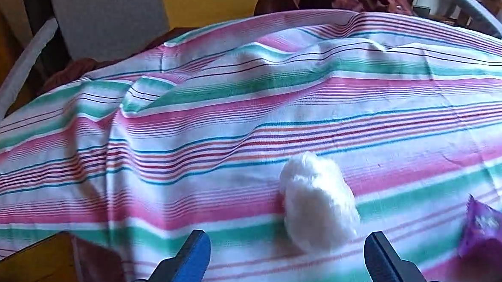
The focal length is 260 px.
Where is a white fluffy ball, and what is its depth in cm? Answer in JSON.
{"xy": [318, 206], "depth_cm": 15.1}
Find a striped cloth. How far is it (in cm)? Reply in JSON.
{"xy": [245, 138], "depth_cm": 20.6}
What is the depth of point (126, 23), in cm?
58.0
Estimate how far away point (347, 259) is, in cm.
16.5
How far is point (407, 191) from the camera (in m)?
0.19
